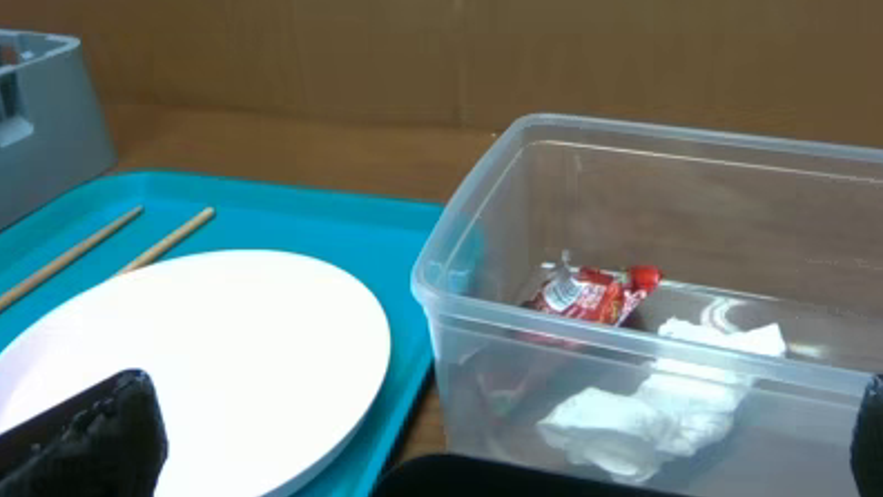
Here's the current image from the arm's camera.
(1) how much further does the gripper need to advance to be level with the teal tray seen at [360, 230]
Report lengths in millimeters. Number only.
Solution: 345
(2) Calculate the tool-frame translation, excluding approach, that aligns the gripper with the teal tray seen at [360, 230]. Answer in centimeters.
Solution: left 9.9 and down 18.1
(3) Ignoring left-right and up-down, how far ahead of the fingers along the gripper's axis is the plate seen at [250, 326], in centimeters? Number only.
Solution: 23.6
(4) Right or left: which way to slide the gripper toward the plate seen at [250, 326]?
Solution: left
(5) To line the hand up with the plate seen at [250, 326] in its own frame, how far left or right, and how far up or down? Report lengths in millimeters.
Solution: left 136 and down 175
